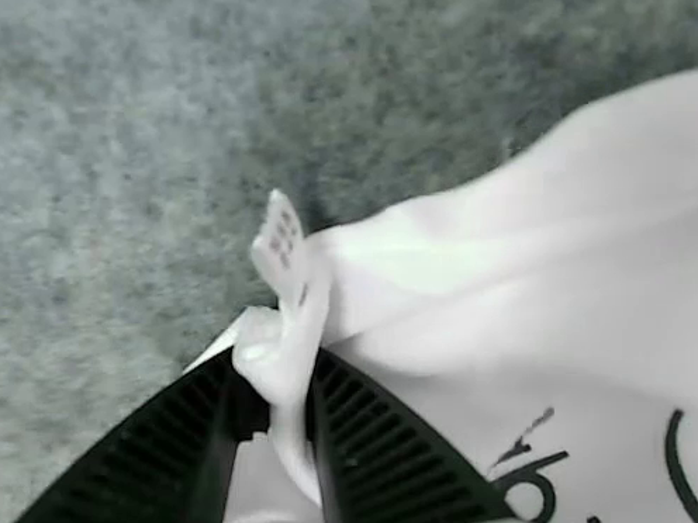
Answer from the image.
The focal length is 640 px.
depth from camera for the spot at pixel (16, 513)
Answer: Somewhere near 5.4 in.
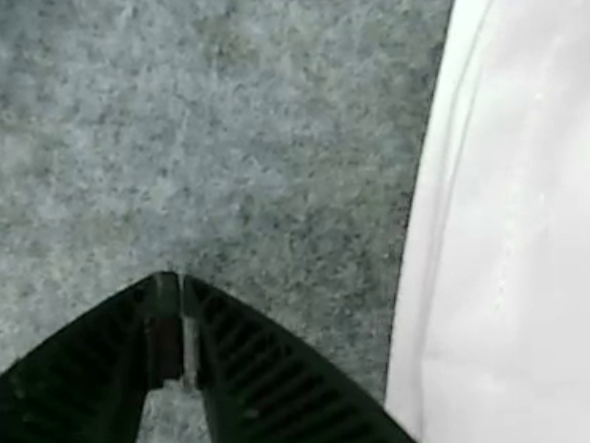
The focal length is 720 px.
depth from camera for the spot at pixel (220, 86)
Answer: Somewhere near 5.0 in.
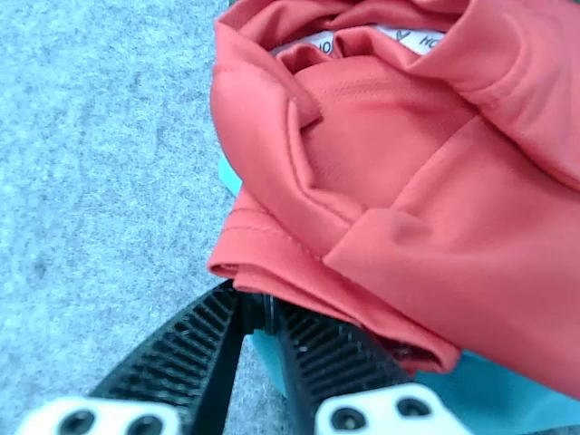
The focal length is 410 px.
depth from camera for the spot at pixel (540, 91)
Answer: Somewhere near 4.0 in.
